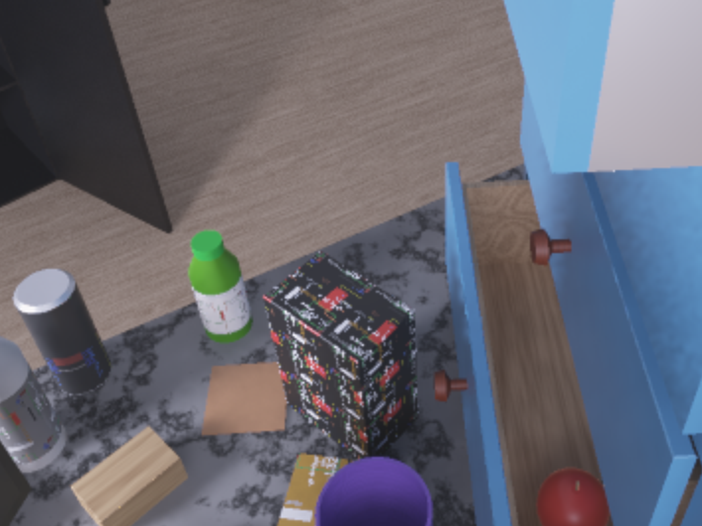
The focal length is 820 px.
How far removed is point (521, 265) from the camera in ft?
2.964

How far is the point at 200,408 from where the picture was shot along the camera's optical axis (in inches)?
33.05

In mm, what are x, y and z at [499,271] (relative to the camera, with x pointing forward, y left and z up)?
(900, -165, -9)

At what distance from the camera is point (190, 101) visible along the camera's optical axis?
2.257 meters

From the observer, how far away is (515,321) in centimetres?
85.2

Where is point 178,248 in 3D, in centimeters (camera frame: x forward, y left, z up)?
(187.2, 37.8, 3.7)

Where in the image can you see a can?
(64, 331)

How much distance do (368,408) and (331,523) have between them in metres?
0.094

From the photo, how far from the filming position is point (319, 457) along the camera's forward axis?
0.789 m

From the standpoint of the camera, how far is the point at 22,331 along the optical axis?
1.744 meters

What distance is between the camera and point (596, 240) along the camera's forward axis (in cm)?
51.3

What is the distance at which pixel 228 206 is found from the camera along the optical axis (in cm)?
195.3

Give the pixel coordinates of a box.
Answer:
(345, 354)

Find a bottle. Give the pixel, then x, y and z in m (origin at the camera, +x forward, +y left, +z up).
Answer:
[218,289], at (0.831, 0.129, -0.024)

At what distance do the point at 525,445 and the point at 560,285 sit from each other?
18.7 centimetres
